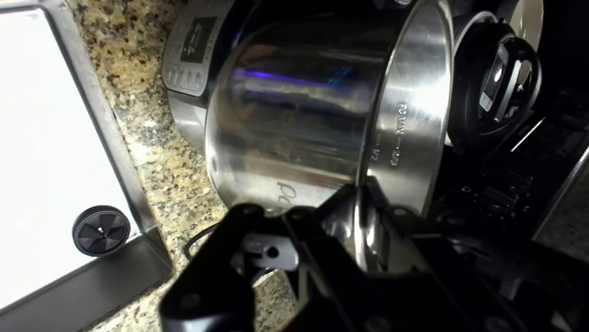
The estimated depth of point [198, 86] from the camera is 308 millimeters.
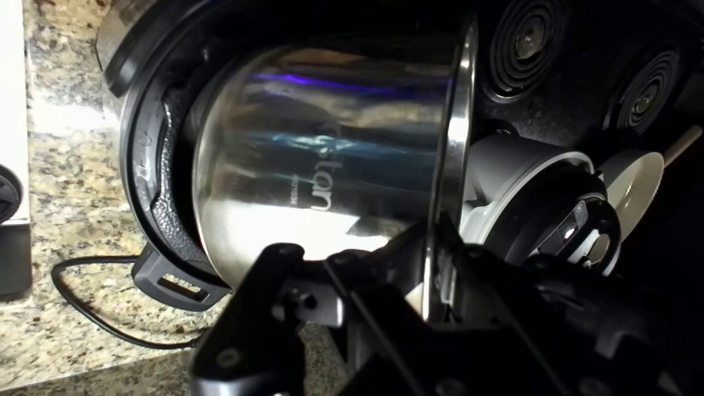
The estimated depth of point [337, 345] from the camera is 120 millimeters.
